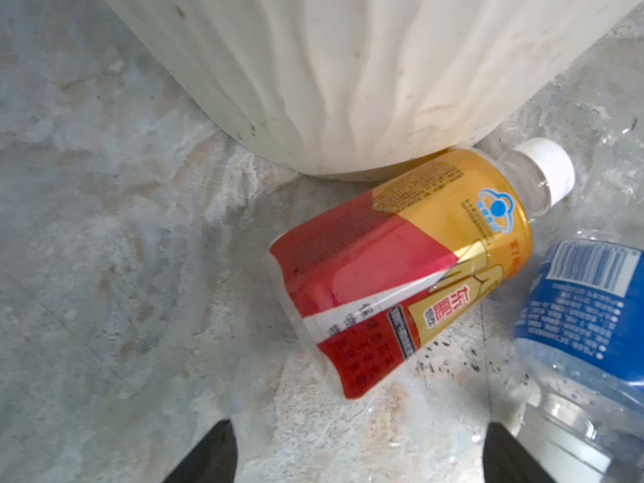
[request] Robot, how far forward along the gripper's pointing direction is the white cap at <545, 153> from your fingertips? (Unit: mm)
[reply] 93
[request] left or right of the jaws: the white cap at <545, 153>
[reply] right
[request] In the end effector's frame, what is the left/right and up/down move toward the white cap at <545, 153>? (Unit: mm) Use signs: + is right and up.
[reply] [83, 43]
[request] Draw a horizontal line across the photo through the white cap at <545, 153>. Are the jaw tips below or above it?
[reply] below
